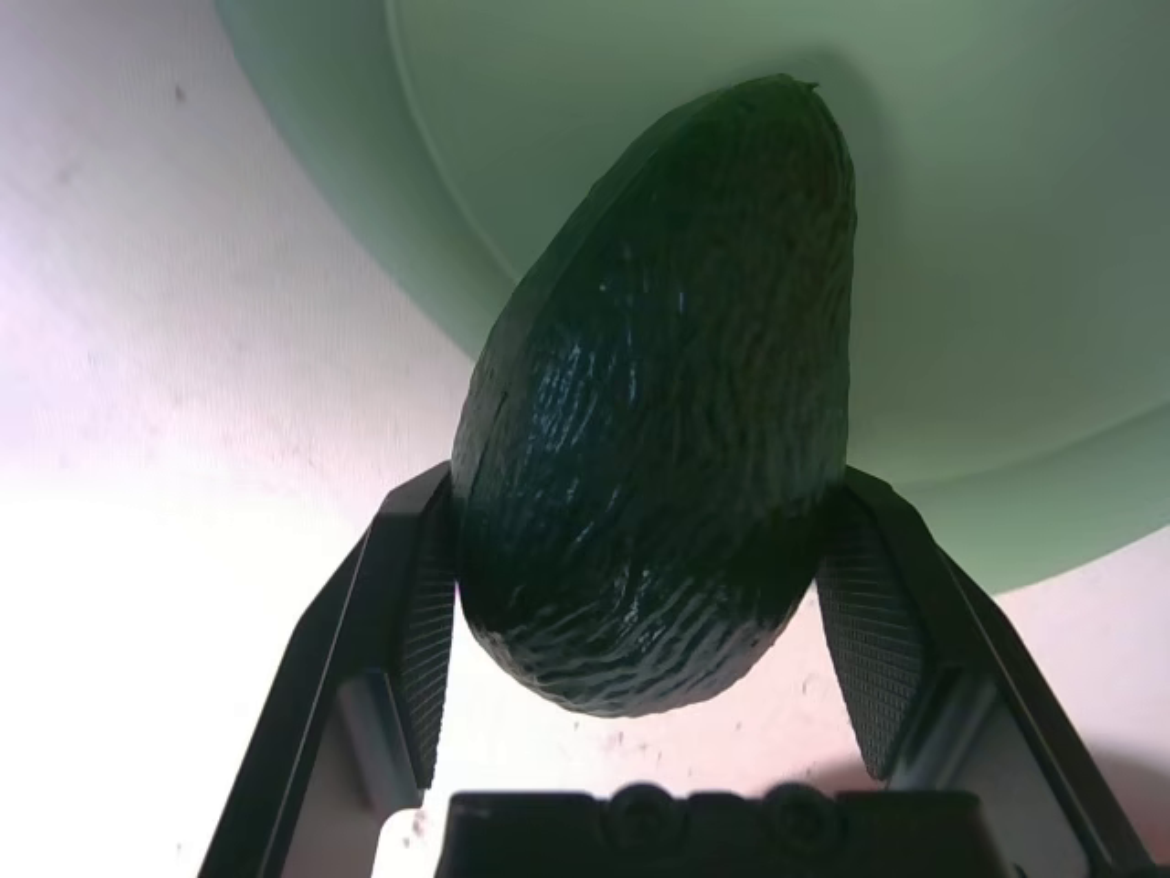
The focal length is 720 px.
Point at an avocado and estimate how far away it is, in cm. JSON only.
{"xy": [648, 458], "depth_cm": 8.7}
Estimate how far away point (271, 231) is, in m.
0.134
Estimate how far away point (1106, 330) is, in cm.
12.4
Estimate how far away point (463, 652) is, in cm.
17.8
